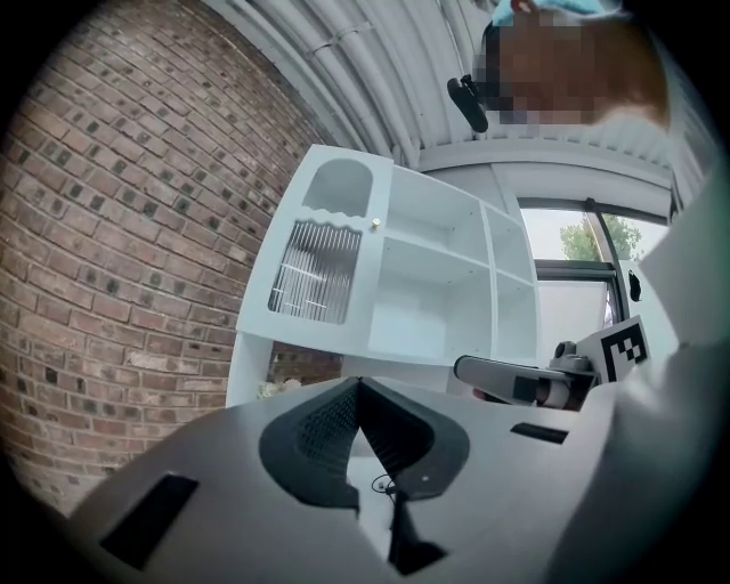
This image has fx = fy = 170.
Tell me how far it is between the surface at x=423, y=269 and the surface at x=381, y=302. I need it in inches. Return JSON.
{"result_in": 8.0}
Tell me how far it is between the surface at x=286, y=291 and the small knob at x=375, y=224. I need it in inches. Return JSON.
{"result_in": 10.9}
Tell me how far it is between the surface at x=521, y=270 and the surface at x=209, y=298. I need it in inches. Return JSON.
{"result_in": 48.4}
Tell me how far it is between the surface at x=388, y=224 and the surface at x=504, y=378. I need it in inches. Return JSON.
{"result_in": 29.9}
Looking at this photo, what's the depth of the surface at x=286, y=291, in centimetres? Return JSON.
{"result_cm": 38.3}
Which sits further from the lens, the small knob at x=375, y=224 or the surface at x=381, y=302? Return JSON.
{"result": "surface at x=381, y=302"}
